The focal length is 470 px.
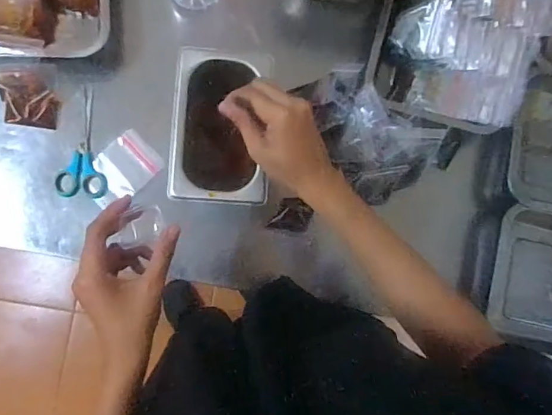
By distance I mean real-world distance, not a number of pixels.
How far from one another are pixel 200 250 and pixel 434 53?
0.432m

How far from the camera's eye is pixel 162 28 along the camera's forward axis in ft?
2.328

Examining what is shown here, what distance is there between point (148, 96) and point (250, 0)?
0.219m

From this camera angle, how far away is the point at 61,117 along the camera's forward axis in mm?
645

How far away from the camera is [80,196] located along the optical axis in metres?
0.639

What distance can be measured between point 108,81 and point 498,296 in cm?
65.3

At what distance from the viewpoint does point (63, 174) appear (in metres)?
0.636

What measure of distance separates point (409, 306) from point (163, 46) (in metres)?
0.519

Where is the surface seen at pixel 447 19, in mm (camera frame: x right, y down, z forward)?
(235, -257, 652)

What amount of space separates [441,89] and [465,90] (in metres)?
0.033

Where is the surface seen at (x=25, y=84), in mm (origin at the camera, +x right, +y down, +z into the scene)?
(-333, -163, 619)

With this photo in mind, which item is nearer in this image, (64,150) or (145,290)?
(145,290)

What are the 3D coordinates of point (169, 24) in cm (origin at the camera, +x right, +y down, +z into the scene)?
(-16.1, -27.7, 71.1)

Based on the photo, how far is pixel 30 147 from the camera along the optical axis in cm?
64.1

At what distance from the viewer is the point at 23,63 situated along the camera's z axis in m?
0.610

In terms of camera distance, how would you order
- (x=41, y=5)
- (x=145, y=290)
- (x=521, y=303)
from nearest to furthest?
(x=145, y=290)
(x=41, y=5)
(x=521, y=303)

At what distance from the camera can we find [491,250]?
27.69 inches

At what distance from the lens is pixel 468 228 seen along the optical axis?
0.749m

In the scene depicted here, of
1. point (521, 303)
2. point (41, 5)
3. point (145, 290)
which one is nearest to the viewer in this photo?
point (145, 290)

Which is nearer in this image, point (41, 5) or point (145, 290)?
point (145, 290)

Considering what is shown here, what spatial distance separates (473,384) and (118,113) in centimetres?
56.4

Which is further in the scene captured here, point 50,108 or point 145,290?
point 50,108

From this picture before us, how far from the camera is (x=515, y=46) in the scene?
26.58 inches
